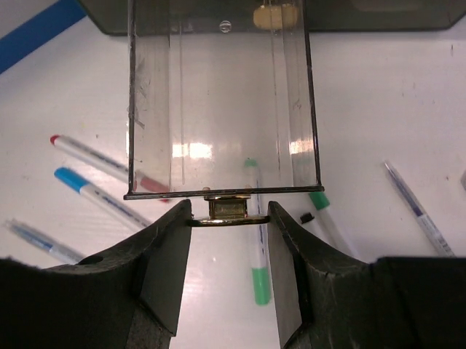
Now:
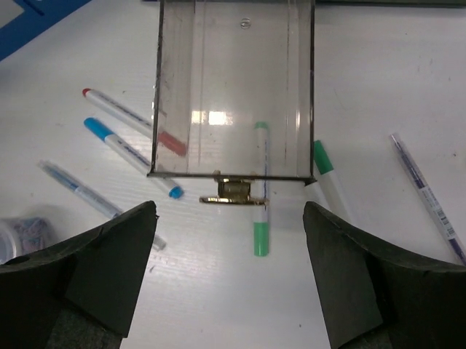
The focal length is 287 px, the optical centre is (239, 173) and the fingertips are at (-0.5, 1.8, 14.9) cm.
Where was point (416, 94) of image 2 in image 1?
[403, 119]
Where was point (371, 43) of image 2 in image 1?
[353, 70]
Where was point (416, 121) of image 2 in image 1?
[406, 146]
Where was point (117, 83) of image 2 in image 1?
[89, 127]
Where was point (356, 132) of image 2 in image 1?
[349, 163]
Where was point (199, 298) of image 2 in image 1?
out of view
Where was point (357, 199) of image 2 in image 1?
[357, 233]
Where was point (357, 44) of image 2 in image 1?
[339, 72]
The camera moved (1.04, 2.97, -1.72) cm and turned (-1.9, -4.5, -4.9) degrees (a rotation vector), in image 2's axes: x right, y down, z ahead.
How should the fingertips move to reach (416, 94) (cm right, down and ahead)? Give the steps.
Same point in image 1: (403, 119)
Lens distortion: small
Without the rotation = (403, 119) rotated by (1.9, 4.5, 4.9) degrees = (440, 122)
Disparity in y = 122 − 94 = 28 px
Pixels from centre = 122 − 173 = -51 px
Depth = (focal length × move down − pixels from centre × move ahead) ÷ disparity = (287 × 2.97 − (-51) × (-1.72)) ÷ 28 = (852.39 − 87.72) ÷ 28 = 764.67 ÷ 28 = 27.3 cm
Right of the camera ≈ 17.1 cm
Down from the camera ≈ -7.6 cm
Offset = (right, down, depth) − fingertips = (17.1, -7.6, 27.3) − (-0.5, 1.8, 14.9) = (17.6, -9.4, 12.4) cm
Between the fingers? no
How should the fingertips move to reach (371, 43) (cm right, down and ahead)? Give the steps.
Same point in image 1: (353, 70)
Lens distortion: small
Without the rotation = (353, 70) rotated by (1.9, 4.5, 4.9) degrees = (391, 67)
Disparity in y = 67 − 43 = 24 px
Pixels from centre = 67 − 173 = -106 px
Depth = (focal length × move down − pixels from centre × move ahead) ÷ disparity = (287 × 2.97 − (-106) × (-1.72)) ÷ 24 = (852.39 − 182.32) ÷ 24 = 670.07 ÷ 24 = 27.9 cm
Right of the camera ≈ 13.1 cm
Down from the camera ≈ -12.8 cm
Offset = (right, down, depth) − fingertips = (13.1, -12.8, 27.9) − (-0.5, 1.8, 14.9) = (13.6, -14.6, 13.0) cm
Between the fingers? no
